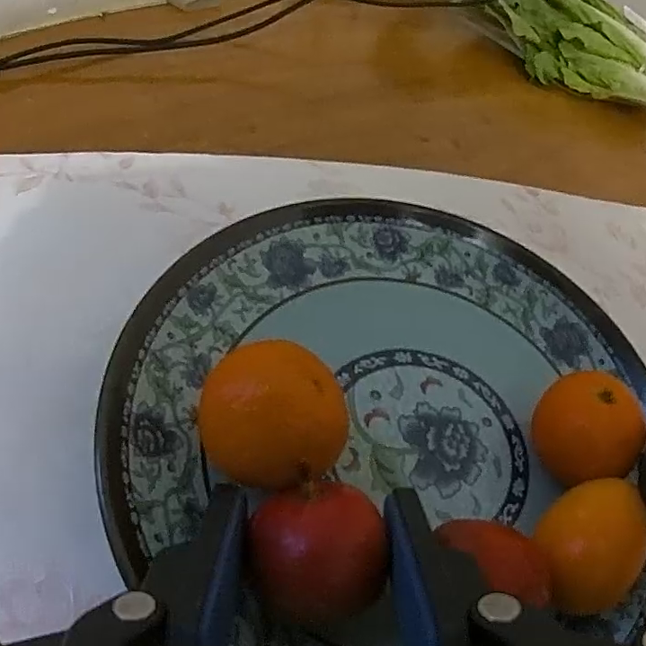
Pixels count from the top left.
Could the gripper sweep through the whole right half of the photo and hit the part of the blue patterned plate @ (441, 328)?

yes

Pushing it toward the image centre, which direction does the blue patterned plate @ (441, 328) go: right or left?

left

